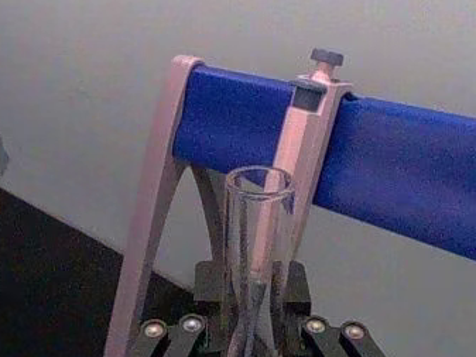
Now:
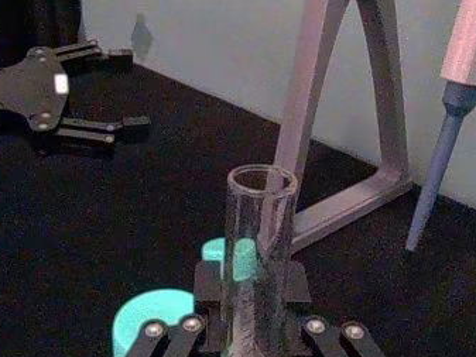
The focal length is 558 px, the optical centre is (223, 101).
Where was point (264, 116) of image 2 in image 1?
[115, 248]
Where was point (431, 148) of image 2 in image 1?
hidden
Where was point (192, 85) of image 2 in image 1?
[47, 210]
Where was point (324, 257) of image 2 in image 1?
out of view
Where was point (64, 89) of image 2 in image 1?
out of view
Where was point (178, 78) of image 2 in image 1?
[33, 202]
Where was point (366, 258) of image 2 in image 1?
out of view
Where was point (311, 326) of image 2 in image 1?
on the gripper
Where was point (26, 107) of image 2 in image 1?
out of view
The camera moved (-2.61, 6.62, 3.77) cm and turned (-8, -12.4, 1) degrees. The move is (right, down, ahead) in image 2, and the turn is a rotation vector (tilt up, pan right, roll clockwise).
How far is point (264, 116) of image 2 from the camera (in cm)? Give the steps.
In image 1: (115, 248)
Lens distortion: small
Without the rotation = (115, 248) rotated by (8, 12.4, -1) degrees = (240, 166)
Shift in y = 166 − 116 = 50 px
Pixels from centre = 166 − 101 = 65 px
Depth = (focal length × move down − pixels from centre × move ahead) ÷ shift = (558 × 6.62 − 65 × 3.77) ÷ 50 = (3693.96 − 245.05) ÷ 50 = 3448.91 ÷ 50 = 69.0 cm
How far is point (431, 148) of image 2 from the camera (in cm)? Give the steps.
In image 1: hidden, so can't triangulate
Estimated depth ≈ 49.5 cm
